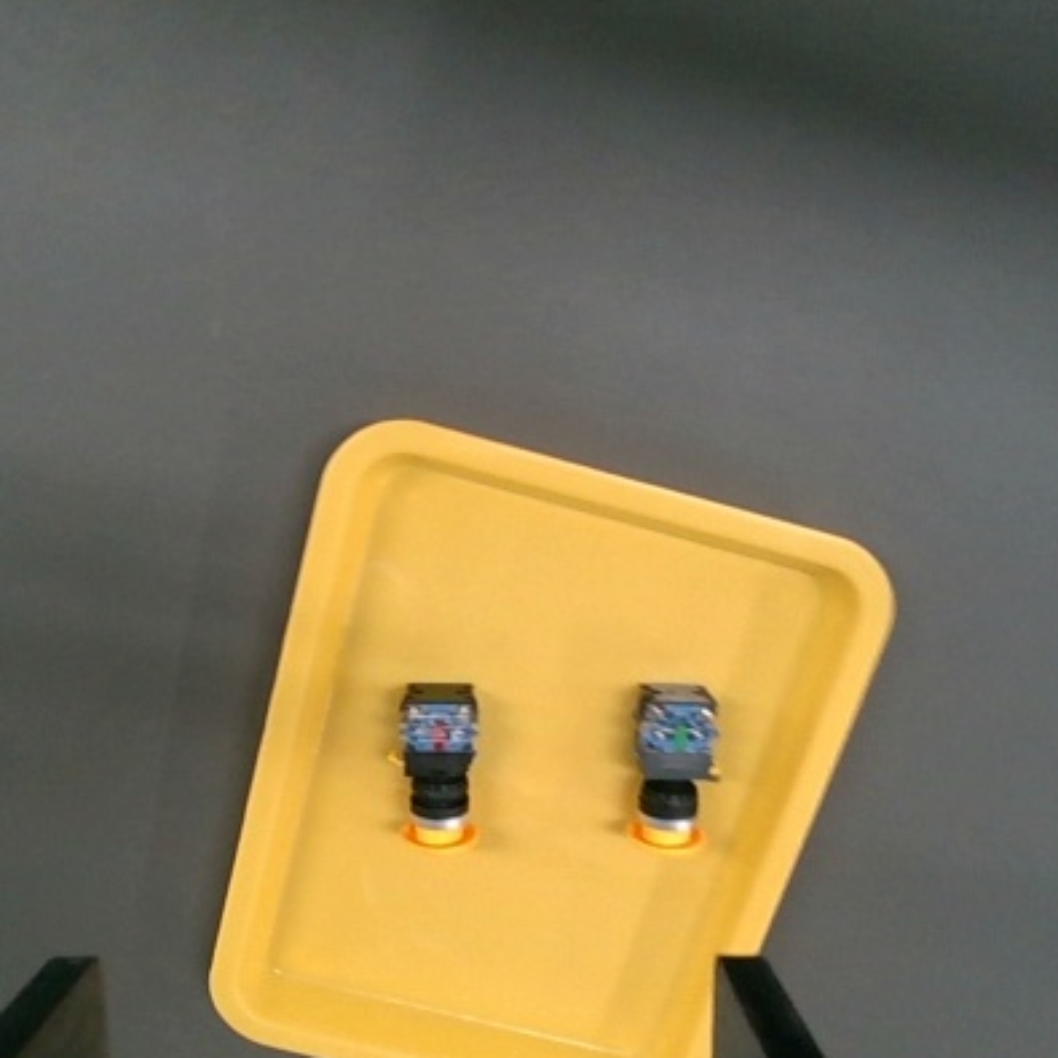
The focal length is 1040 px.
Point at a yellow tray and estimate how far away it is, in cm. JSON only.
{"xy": [523, 965], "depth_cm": 55.7}
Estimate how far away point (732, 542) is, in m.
0.47
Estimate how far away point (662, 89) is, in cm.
43.6
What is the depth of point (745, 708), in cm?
51.4
